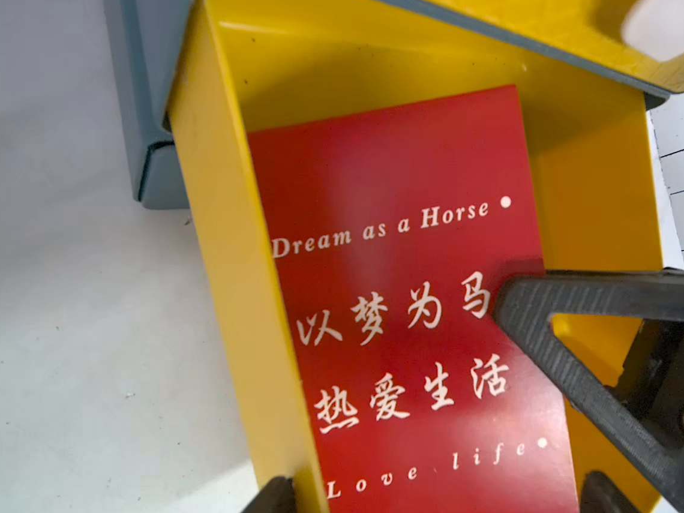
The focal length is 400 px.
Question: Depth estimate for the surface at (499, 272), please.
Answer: approximately 12.1 cm

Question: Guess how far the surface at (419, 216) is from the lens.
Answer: approximately 12.3 cm

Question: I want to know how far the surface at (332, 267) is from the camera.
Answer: approximately 12.6 cm

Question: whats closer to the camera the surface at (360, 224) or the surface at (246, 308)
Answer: the surface at (246, 308)

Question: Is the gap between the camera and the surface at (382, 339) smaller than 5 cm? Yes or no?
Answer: no

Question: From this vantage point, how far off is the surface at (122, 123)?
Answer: approximately 19.5 cm

